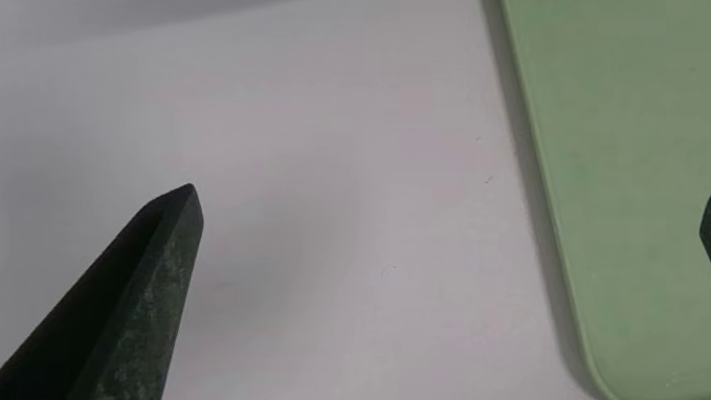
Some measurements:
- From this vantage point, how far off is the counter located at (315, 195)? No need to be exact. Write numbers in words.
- three hundred thirteen millimetres
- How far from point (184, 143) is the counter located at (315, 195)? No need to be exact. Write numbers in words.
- sixty-seven millimetres
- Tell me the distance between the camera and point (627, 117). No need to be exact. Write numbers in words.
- three hundred five millimetres
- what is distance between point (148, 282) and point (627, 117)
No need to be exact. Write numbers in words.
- two hundred sixty-three millimetres
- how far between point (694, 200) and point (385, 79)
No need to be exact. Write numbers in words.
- one hundred fifty-two millimetres
